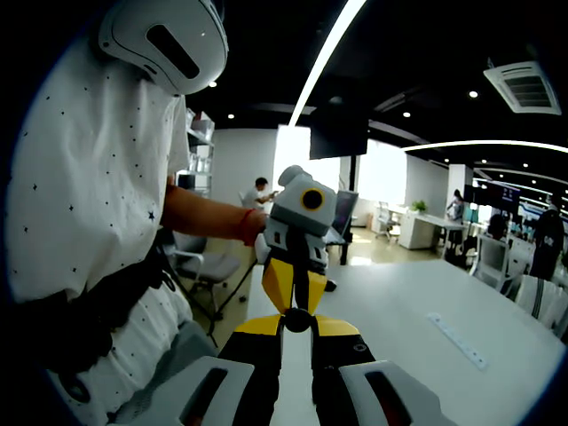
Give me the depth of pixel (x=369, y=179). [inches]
roughly 184.0 in
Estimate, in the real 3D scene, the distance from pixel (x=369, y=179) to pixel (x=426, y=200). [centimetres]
roughly 224.0 cm
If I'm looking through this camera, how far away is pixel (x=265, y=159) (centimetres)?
roughly 421.4 cm
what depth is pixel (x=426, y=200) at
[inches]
roughly 192.2 in
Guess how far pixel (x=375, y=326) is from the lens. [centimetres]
roughly 44.8 cm
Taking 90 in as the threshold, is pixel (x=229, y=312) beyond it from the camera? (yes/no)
no
